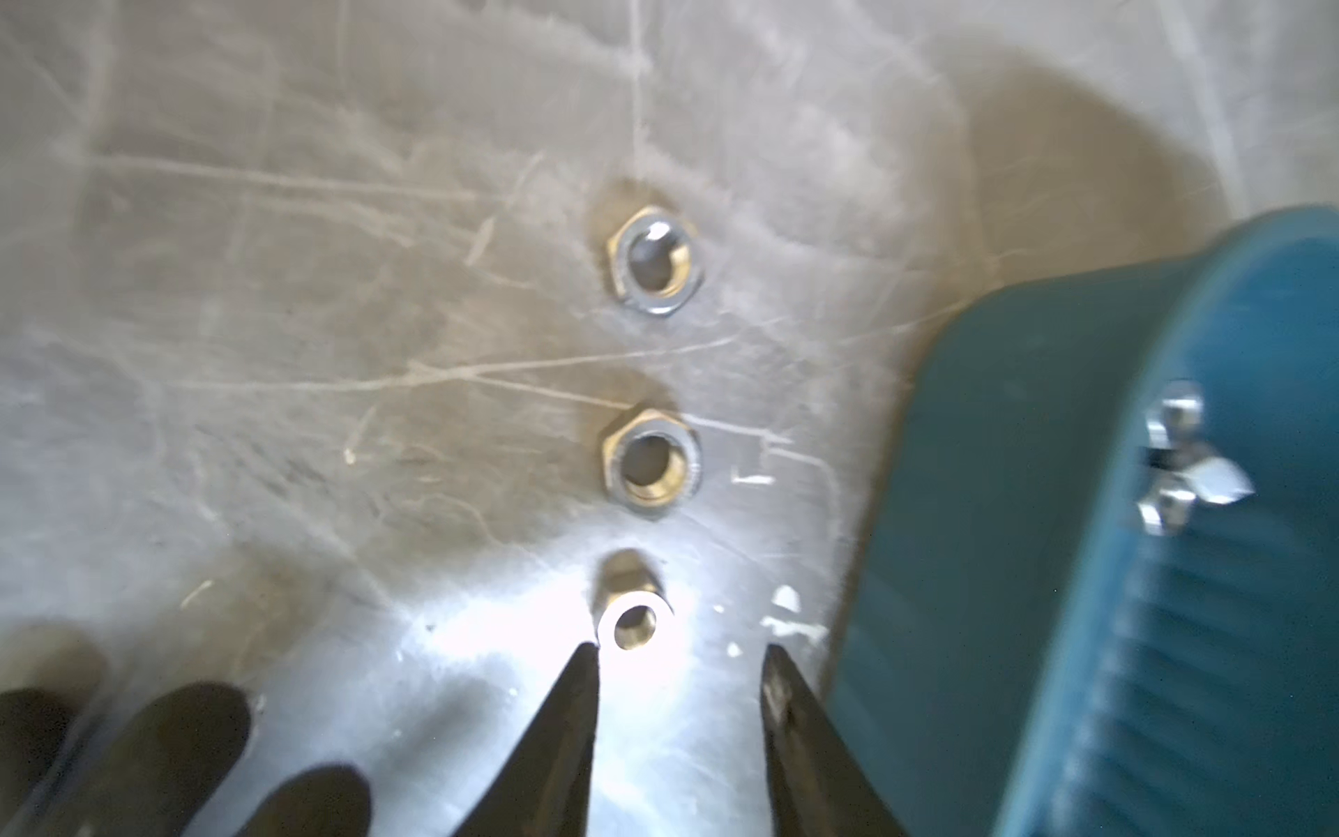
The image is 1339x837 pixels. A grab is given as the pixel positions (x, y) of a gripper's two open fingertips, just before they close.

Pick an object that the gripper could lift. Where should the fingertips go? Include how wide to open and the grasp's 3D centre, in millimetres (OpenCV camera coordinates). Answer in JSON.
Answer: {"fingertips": [[580, 527], [711, 390]], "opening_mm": 47, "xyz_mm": [-6, 12, 121]}

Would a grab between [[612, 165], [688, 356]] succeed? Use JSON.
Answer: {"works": true}

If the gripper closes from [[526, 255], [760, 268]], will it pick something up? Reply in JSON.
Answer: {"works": true}

